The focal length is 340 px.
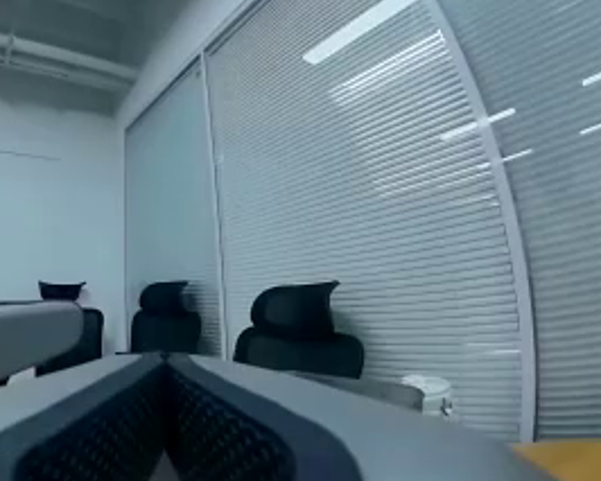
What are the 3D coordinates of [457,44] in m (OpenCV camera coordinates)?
(0.449, -0.492, 0.848)

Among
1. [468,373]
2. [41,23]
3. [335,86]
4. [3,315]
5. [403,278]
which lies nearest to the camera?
[3,315]

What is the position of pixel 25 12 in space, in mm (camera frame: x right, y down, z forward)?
(-1935, -1732, 1619)

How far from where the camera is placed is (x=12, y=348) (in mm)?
101

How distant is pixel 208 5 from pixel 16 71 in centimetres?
169.8

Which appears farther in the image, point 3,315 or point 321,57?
point 321,57

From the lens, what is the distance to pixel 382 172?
1016 millimetres

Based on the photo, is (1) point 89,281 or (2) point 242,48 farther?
(1) point 89,281

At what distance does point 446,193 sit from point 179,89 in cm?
150.8

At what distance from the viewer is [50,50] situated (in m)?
1.570

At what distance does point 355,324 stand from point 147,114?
1820 mm

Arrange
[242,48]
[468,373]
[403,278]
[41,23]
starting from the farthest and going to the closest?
1. [41,23]
2. [242,48]
3. [403,278]
4. [468,373]

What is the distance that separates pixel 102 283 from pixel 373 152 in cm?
196.3

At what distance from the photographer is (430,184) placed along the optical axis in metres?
0.935

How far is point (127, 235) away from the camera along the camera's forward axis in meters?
2.090

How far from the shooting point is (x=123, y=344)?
2111mm

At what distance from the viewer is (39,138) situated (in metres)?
1.874

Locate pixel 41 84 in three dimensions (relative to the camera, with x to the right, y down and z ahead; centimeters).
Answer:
(-193.0, -120.9, 192.2)

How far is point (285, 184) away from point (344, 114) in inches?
12.68

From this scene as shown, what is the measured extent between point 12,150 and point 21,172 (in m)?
0.190

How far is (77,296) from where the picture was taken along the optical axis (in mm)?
1951

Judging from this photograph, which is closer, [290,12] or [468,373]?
[468,373]

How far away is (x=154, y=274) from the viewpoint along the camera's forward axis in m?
1.820
